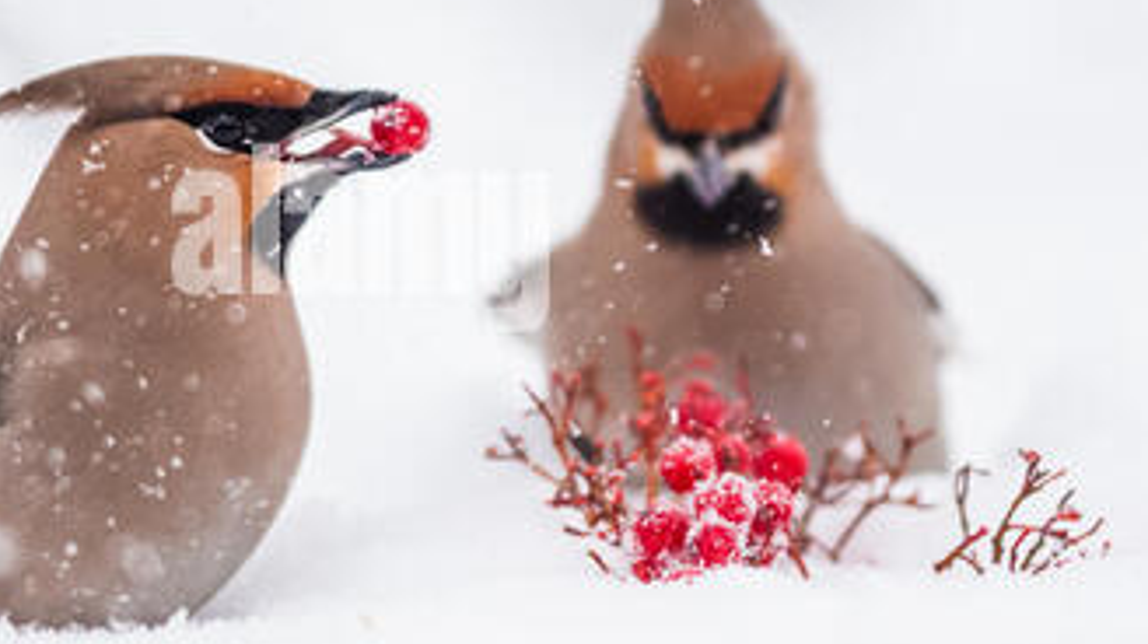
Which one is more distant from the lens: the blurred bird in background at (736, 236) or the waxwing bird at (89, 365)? Probably the blurred bird in background.
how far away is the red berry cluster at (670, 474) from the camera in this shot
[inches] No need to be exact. Roughly 17 in.
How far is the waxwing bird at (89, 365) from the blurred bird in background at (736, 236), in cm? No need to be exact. approx 15 cm
